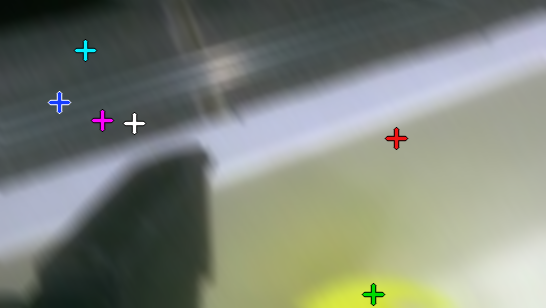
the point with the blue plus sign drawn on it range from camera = 1198 mm
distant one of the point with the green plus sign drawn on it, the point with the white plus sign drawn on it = The point with the white plus sign drawn on it
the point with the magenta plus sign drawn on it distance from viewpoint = 1182 mm
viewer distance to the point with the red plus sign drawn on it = 151 mm
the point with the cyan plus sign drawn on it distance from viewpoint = 1291 mm
